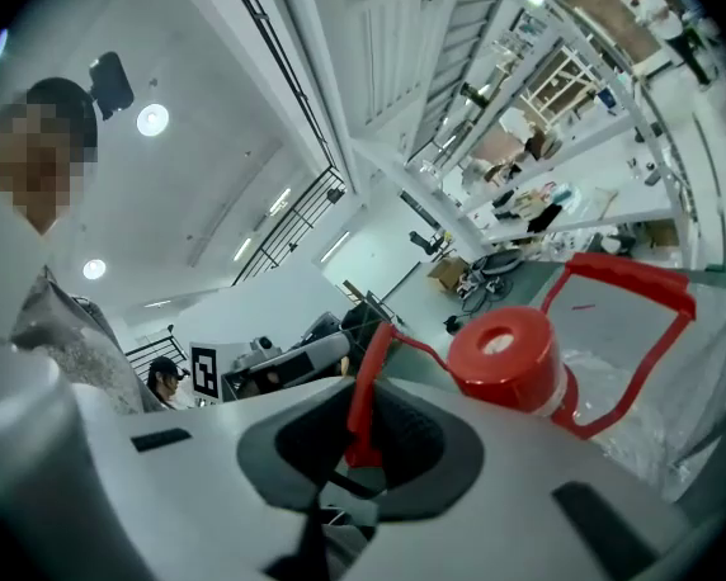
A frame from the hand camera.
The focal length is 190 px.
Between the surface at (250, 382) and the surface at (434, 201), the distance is 2.43 m.
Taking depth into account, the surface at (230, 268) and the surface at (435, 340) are 9.72 m apart.
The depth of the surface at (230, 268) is 8.27 m.
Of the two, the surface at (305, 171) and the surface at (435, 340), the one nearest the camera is the surface at (435, 340).
